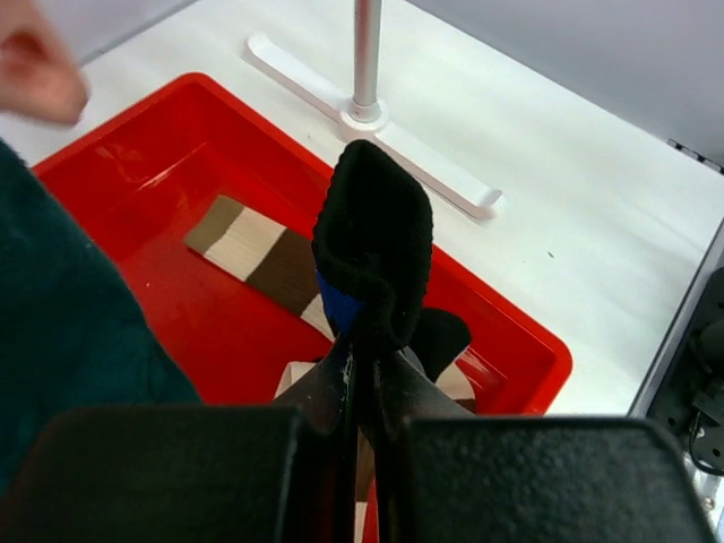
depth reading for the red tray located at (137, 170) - 43.5 cm
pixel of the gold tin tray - Not in frame
